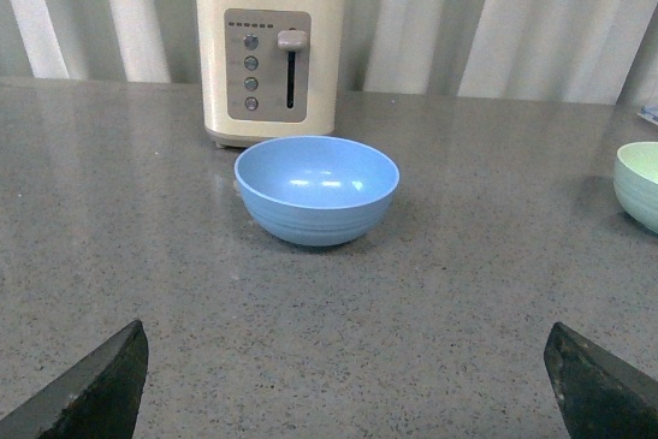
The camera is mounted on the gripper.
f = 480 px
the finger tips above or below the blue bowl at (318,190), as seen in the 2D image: below
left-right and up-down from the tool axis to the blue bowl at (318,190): right by 10 millimeters, down by 117 millimeters
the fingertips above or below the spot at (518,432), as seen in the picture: above
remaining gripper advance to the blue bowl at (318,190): 335 millimeters
